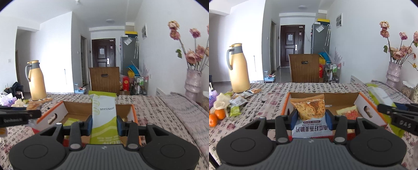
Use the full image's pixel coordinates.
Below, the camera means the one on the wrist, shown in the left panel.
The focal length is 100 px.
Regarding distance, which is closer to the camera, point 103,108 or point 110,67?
point 103,108

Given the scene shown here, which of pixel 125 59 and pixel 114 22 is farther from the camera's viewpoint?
pixel 114 22

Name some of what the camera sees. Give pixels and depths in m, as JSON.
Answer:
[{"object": "green-and-white snack packet", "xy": [104, 115], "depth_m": 0.126}]

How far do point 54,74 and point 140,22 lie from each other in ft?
9.722

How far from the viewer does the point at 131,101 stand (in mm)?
583

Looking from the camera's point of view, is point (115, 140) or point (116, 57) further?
point (116, 57)

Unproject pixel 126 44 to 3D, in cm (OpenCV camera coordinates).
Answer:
(67.6, -124.1, 279.7)

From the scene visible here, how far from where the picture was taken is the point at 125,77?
197.5 cm

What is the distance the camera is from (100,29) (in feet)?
13.219

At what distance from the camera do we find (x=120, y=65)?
463.2 centimetres

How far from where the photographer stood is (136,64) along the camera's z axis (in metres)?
2.900

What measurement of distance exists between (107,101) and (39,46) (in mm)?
3603

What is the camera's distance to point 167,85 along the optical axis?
3.542 feet

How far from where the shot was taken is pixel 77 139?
2.35 inches

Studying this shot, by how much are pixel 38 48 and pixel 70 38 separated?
132.3 centimetres

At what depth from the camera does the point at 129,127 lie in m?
0.082

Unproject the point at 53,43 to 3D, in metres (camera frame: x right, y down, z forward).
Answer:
(-1.589, -1.351, 2.560)

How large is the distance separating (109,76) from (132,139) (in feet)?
3.892
